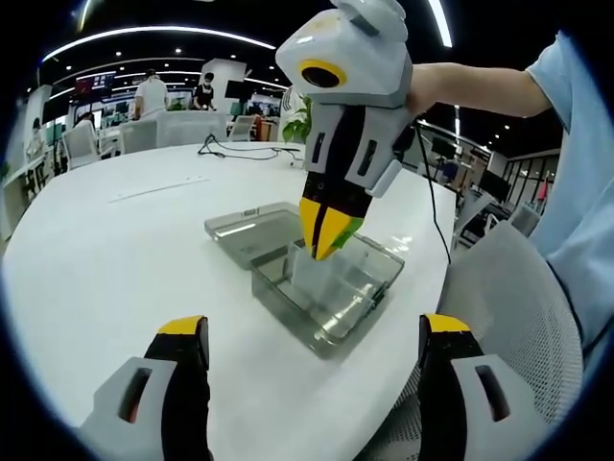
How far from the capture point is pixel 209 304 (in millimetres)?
183

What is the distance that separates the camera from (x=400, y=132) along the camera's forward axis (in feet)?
0.369

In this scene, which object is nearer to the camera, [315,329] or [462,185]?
[315,329]

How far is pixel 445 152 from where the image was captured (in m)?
3.772

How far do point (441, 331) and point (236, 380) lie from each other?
15.4 centimetres

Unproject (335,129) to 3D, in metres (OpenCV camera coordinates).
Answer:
(0.018, -0.077, 0.142)

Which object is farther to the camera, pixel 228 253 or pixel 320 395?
pixel 228 253

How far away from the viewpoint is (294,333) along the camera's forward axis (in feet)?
0.591

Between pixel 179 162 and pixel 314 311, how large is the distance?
67.6 centimetres

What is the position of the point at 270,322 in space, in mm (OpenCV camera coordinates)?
(-42, 94, 186)

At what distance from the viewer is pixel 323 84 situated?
10.0 centimetres

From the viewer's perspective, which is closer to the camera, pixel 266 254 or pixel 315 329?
pixel 315 329

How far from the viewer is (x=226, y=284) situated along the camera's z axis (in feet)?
0.701

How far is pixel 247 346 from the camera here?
15.6 cm

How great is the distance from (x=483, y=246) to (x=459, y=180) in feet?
15.942

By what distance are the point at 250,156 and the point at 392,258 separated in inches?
29.03

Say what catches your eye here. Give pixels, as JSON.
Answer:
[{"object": "thin clear divider", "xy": [312, 272]}, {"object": "clear plastic box", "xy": [289, 303]}]

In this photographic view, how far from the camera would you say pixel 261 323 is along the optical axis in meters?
0.182
